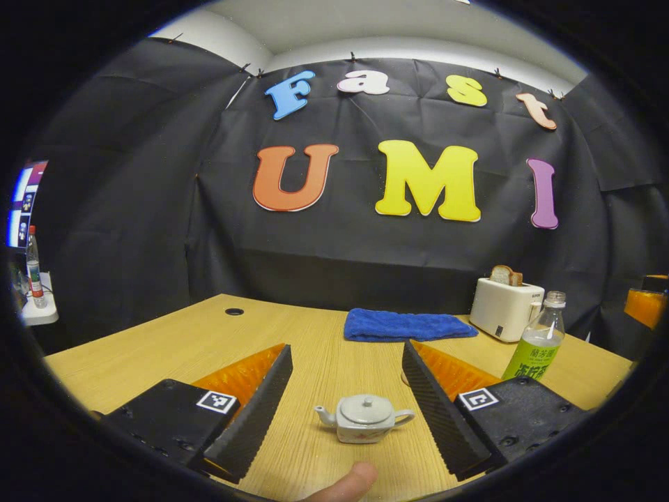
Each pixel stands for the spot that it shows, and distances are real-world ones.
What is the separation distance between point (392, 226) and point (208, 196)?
2.239 feet

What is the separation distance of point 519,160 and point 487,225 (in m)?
0.352

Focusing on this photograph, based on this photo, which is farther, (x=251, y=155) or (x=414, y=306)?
(x=251, y=155)

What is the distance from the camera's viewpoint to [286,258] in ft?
2.268

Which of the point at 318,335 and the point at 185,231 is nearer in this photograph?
the point at 318,335

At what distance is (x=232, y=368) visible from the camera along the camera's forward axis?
0.101 m

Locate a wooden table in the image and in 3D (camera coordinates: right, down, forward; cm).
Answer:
(178, 348), at (-29.4, 20.3, 30.0)

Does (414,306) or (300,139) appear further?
(300,139)

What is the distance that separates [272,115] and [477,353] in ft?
3.847

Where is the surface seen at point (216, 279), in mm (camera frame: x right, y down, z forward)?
(-441, 117, 742)

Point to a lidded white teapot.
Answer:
(364, 418)

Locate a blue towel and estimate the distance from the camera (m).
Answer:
[408, 325], 0.484 m

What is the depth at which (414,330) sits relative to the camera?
1.493 feet

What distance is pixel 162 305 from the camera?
59.9cm

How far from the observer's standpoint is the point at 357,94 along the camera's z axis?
706 mm

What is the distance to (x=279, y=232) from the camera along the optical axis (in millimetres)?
704

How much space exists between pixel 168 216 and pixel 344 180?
0.643 m

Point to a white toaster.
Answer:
(505, 307)

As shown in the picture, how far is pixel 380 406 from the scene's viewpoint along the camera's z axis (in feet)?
0.532

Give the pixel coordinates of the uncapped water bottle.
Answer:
(540, 338)

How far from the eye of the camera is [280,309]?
625 millimetres

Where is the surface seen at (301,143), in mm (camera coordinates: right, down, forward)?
(-127, -454, 740)
